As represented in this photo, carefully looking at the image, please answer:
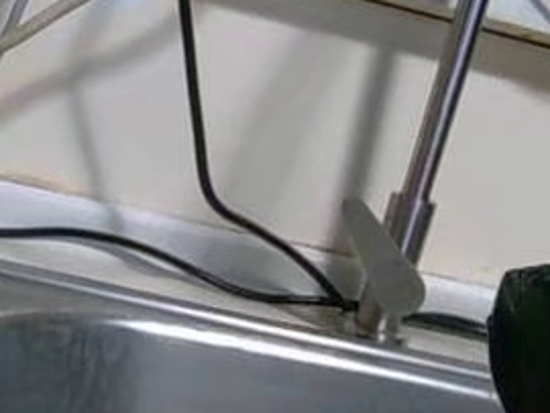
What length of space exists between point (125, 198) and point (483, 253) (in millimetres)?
242

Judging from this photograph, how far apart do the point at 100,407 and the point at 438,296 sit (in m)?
0.247

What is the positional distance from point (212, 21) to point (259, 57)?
3.7cm

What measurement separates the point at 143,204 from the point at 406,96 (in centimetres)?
18.2

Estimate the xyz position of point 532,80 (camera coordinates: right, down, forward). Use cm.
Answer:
(16.4, -8.1, 55.3)

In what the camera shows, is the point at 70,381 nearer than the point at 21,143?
Yes

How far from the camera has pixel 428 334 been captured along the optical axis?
544mm

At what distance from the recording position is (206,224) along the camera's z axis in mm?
534

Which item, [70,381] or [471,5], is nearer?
[70,381]

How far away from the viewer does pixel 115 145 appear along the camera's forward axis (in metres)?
0.517

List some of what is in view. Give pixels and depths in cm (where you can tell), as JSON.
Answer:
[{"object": "tap", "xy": [428, 137], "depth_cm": 48.2}, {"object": "wall cables", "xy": [190, 49]}]

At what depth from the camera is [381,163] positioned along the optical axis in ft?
1.794

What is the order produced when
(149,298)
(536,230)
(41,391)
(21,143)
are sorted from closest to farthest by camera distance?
1. (41,391)
2. (149,298)
3. (21,143)
4. (536,230)

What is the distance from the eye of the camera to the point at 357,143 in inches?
21.33

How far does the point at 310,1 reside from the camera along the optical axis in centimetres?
52.1

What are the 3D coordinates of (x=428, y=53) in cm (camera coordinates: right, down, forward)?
(9.6, -9.7, 53.9)

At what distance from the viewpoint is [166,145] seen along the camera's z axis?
52.2 cm

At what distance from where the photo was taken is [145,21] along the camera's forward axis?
1.664 ft
